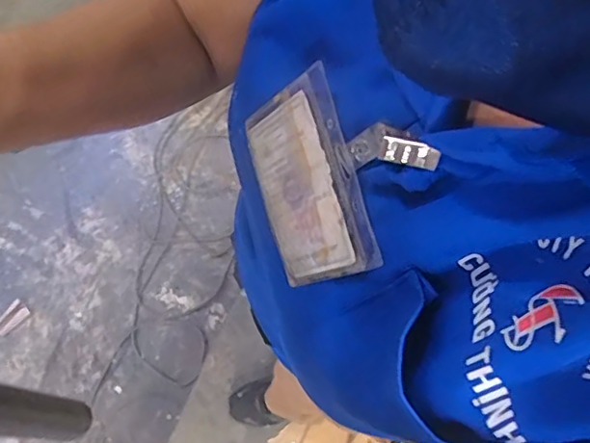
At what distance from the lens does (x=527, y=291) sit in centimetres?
20.1

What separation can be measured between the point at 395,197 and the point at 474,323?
0.07 meters

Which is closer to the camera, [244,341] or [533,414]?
[533,414]

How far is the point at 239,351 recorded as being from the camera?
138.8 cm

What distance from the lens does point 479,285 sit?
8.91 inches

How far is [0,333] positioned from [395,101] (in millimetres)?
1986

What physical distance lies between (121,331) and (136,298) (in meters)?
0.12

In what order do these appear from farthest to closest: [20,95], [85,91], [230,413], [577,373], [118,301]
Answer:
[118,301], [230,413], [85,91], [20,95], [577,373]

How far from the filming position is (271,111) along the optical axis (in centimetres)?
31.1

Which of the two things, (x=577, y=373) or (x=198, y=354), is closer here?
(x=577, y=373)

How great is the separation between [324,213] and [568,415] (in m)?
0.15

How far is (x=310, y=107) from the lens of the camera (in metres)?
0.28

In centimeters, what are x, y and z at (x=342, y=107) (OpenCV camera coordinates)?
(2.2, -5.4, 27.1)

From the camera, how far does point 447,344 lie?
22.5 cm

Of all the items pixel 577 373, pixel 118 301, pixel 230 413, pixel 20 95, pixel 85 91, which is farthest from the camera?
pixel 118 301

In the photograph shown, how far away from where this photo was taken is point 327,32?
27.8 centimetres

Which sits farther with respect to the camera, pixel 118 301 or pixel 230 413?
pixel 118 301

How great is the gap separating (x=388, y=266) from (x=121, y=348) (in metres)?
1.80

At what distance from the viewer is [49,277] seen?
1.96 meters

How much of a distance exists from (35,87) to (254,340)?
1191mm

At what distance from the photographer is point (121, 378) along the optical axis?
188.4 cm

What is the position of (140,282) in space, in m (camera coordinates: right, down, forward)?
(-0.525, 0.208, 1.950)

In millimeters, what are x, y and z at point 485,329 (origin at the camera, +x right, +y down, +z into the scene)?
(70, 40, 211)
